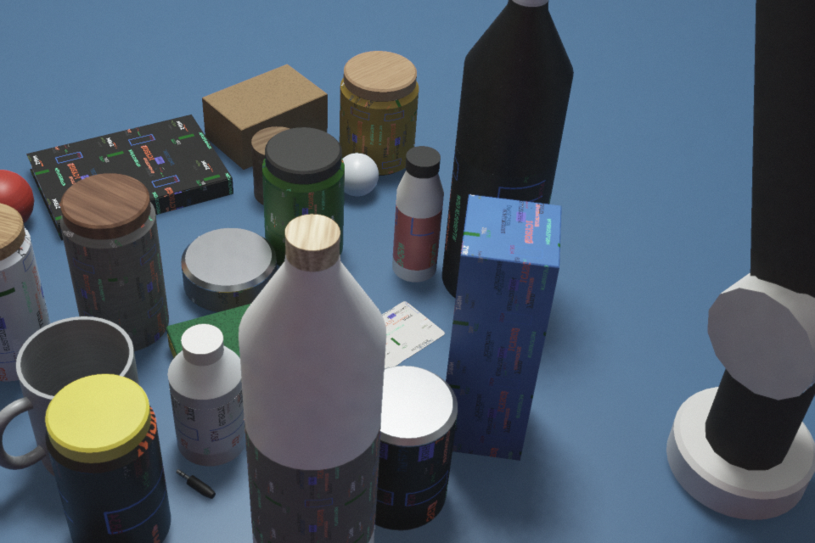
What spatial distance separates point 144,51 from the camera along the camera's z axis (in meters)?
1.295

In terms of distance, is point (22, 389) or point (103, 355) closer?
point (22, 389)

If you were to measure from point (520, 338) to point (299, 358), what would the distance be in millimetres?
222

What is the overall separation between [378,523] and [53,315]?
0.360 meters

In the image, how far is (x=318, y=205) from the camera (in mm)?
976

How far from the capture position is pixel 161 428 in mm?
890

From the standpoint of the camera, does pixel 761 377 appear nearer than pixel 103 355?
Yes

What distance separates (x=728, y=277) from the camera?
3.485ft

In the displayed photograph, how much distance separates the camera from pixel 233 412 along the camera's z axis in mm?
836

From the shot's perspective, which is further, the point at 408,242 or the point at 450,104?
the point at 450,104

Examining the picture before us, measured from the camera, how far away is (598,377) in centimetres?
95.7

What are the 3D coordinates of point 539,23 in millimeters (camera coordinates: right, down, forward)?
(100, -189, 839)

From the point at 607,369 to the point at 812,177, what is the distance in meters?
0.320

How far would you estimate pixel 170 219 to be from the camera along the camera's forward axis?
107.8cm

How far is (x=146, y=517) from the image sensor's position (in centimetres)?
77.0

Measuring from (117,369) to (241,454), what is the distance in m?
0.118

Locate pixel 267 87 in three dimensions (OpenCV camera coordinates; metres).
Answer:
(-0.147, -0.194, 1.162)
